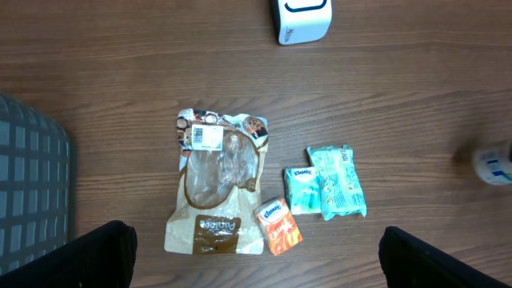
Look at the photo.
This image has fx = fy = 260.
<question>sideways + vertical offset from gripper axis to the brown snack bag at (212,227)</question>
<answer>left: 6.8 centimeters / down: 21.6 centimeters</answer>
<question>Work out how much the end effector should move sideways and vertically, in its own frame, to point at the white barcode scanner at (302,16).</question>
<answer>right: 7.3 centimeters / up: 7.5 centimeters</answer>
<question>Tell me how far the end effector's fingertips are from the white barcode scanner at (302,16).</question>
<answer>41.2 centimeters</answer>
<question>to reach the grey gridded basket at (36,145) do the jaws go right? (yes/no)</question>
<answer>no</answer>
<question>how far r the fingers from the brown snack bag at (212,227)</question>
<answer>32.2 centimeters</answer>
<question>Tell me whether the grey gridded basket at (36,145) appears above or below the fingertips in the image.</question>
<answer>above</answer>
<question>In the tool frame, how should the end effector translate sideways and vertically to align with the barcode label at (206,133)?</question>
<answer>left: 8.0 centimeters / down: 9.2 centimeters</answer>
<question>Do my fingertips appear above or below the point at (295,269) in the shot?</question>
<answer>above</answer>
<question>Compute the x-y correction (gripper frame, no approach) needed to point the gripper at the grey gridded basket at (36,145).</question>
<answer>left: 26.6 centimeters / down: 6.5 centimeters</answer>
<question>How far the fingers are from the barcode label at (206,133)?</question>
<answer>32.9 centimeters</answer>
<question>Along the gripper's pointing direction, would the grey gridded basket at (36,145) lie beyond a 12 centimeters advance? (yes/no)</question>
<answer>yes</answer>
